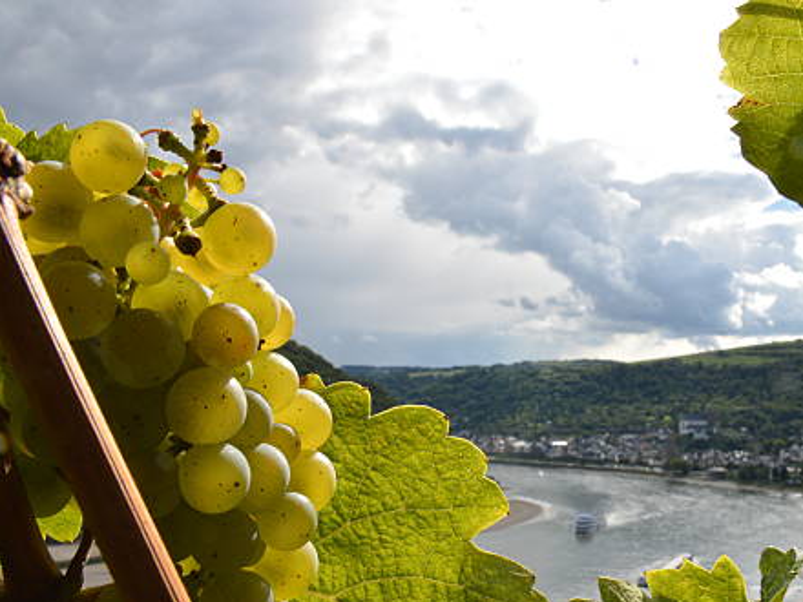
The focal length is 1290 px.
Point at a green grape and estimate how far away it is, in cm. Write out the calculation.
Pixel: (141, 349)
Endpoints: (101, 345), (185, 352)
Size in the image = sqrt((185 - 101)**2 + (352 - 345)**2) = 84 px
Real size ~ 1.8 cm
Distance = focal length * real size / size in the image = 1290 * 1.8 / 84 = 27.6 cm
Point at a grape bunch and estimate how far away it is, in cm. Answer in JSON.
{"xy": [183, 380], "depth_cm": 28.0}
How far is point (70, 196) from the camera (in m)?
0.281
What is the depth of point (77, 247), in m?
0.284
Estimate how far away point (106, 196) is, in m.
0.285
